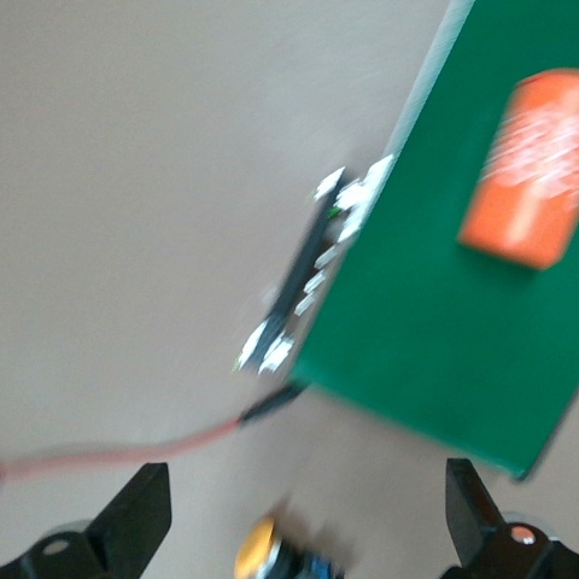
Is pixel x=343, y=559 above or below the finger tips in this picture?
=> Below.
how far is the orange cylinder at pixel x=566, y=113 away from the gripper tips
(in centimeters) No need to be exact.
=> 20 centimeters.
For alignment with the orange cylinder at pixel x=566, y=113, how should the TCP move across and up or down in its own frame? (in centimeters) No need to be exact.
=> Right: 12 centimeters, up: 14 centimeters.
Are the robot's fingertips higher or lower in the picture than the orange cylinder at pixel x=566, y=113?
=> Lower.
